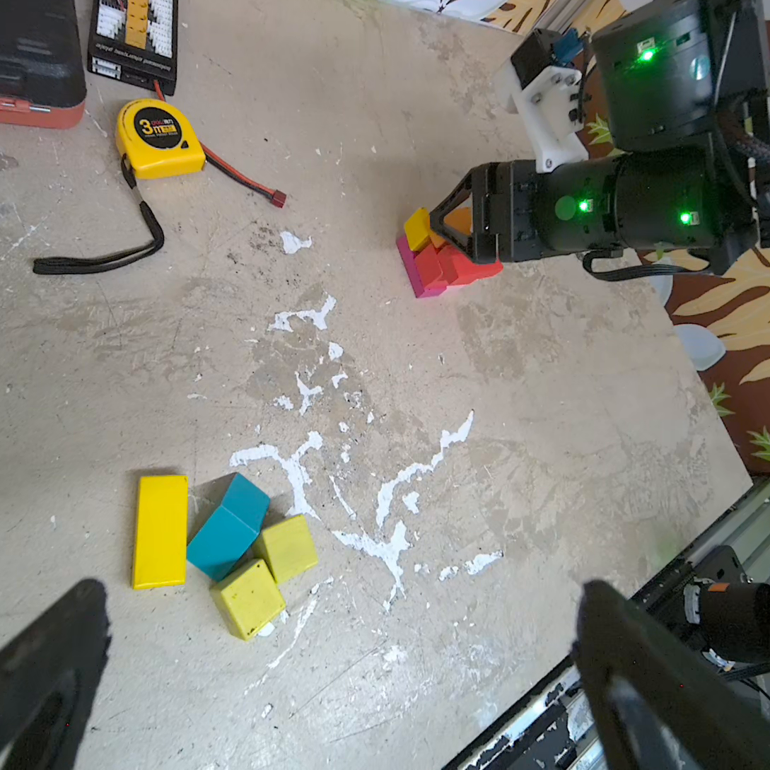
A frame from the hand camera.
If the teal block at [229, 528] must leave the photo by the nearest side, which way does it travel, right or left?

Left

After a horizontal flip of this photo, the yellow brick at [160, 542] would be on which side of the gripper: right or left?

Right

